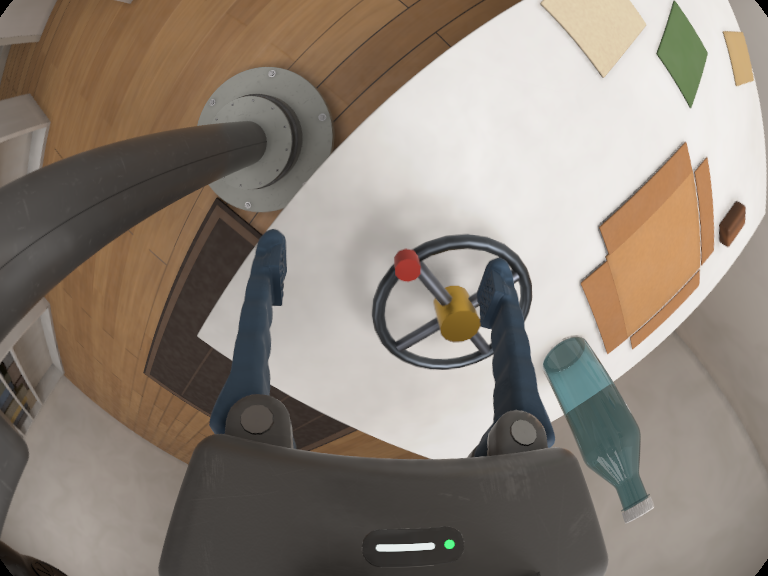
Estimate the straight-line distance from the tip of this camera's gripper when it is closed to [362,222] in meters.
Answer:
0.105

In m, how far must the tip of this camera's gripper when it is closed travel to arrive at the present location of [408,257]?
0.019

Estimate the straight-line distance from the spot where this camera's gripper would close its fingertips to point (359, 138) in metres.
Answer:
0.126

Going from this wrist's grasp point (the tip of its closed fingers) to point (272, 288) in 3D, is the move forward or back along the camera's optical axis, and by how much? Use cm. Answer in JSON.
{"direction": "back", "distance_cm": 3.9}

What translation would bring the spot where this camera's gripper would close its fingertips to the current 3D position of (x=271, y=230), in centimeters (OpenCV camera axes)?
(-6.7, -1.8, -2.3)

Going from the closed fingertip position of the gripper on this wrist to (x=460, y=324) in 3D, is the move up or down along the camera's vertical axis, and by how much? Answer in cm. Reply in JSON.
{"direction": "down", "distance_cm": 4.6}

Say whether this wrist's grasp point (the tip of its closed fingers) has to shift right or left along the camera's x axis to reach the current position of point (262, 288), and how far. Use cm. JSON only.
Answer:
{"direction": "left", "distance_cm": 5.6}

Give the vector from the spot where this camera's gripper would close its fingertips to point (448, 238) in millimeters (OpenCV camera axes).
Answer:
(47, -22, 31)

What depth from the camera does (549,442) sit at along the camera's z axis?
7.1 cm

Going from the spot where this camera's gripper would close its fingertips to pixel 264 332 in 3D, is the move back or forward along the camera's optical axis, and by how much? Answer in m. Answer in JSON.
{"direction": "back", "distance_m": 0.075}

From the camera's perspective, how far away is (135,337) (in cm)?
141.2

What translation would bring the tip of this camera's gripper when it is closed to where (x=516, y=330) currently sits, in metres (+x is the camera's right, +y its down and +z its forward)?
(0.058, 0.035, -0.058)

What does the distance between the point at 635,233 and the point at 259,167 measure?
952 millimetres

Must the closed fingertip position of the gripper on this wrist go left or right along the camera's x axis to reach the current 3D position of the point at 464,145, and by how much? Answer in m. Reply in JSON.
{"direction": "right", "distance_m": 0.071}

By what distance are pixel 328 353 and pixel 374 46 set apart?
944 mm

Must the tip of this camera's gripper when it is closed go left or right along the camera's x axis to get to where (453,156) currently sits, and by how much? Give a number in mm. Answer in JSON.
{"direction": "right", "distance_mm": 61}

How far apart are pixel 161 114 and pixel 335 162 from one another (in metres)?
1.160

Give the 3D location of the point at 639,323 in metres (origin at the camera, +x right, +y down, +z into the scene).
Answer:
(0.450, 0.062, 0.352)

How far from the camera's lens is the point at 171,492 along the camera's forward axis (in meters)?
2.340

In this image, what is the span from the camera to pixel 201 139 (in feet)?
1.424
